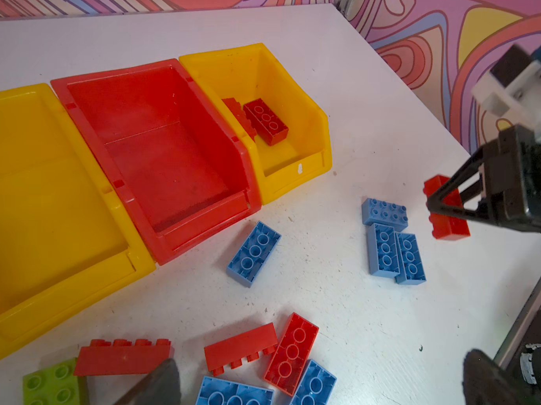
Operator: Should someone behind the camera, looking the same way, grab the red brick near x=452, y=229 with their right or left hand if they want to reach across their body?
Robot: left
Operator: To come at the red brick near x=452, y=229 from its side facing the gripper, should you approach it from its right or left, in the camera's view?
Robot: left
